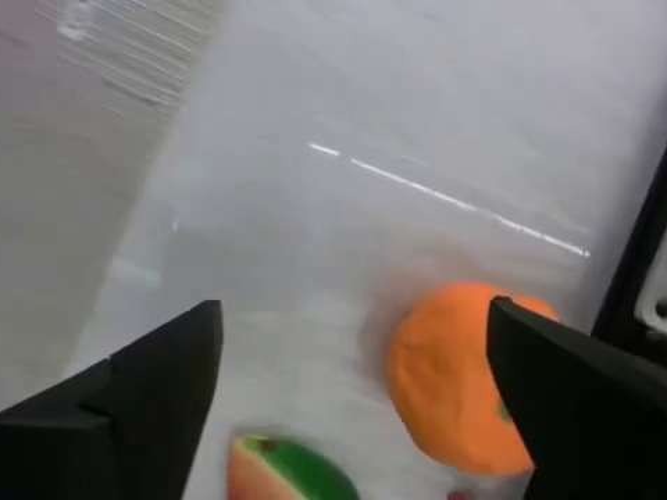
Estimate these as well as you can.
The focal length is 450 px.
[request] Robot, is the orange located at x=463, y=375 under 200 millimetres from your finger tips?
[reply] Yes.
